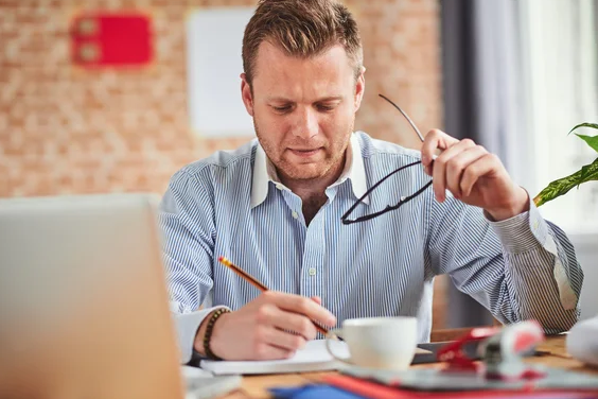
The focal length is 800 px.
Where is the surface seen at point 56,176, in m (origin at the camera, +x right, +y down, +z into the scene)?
(-1.28, -0.12, 4.22)

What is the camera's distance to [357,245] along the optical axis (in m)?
1.80

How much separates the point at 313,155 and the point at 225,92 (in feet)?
8.37

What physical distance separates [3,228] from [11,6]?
12.3 feet

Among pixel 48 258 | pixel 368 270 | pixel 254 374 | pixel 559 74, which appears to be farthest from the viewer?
pixel 559 74

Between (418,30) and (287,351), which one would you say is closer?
(287,351)

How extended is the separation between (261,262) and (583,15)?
247 cm

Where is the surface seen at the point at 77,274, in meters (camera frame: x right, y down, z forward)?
(-0.22, 0.08, 0.81)

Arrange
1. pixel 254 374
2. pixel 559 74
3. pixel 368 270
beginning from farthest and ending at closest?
pixel 559 74 → pixel 368 270 → pixel 254 374

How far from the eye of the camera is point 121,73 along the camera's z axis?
4.25 m

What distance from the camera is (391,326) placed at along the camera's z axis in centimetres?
107

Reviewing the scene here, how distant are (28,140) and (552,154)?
2.68 m

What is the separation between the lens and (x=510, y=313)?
64.6 inches

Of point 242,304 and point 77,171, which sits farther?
point 77,171

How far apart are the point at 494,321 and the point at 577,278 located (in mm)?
257

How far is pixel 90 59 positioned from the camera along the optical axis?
13.9 ft

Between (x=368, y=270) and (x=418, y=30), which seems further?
(x=418, y=30)

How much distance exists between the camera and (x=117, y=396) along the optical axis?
0.83 metres

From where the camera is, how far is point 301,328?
119 centimetres

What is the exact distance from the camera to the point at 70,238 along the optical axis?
80 cm

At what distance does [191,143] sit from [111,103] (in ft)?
1.56

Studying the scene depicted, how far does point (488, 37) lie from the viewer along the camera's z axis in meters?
3.82

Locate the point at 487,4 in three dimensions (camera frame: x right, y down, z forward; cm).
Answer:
(90, -93, 383)
